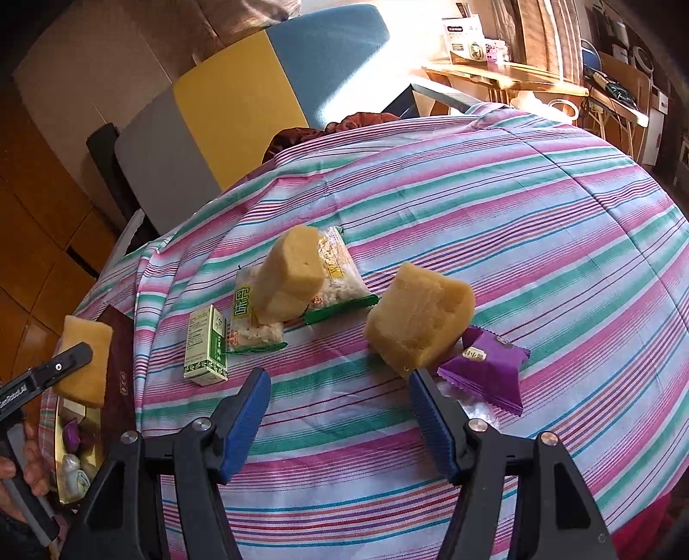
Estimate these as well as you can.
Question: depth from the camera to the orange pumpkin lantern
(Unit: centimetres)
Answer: This photo doesn't show any orange pumpkin lantern.

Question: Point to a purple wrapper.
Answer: (486, 370)

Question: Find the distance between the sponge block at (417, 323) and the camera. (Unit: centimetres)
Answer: 16.2 cm

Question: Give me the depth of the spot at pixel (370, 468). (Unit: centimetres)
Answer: 14.9 cm

